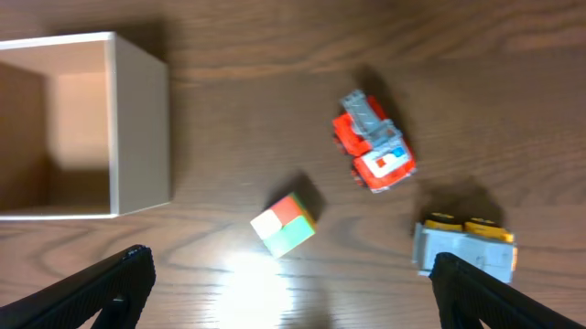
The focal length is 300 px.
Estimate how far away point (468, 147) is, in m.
0.343
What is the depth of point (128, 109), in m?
0.311
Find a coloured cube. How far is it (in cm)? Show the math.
Pixel: (284, 225)
Opposite edges: (271, 206), (298, 244)
Size in the image = √((298 − 271)² + (244 − 206)²) = 47 px
Actual size ≈ 5.0 cm
Distance = focal length × actual size / size in the image = 300 × 5.0 / 47 = 31.9 cm
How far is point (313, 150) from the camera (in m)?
0.366
